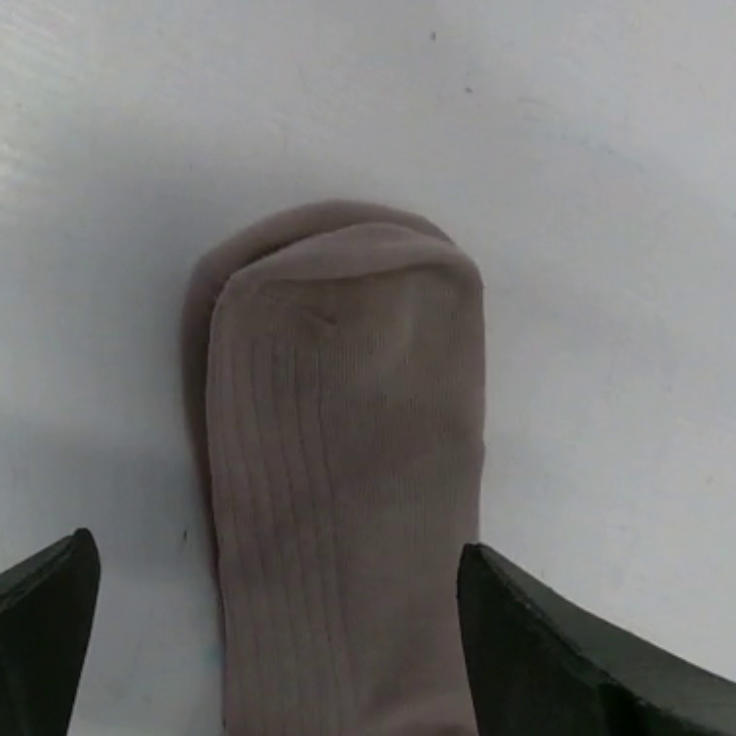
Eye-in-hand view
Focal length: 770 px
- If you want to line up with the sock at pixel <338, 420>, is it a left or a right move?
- right
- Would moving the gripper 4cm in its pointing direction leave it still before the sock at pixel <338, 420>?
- yes
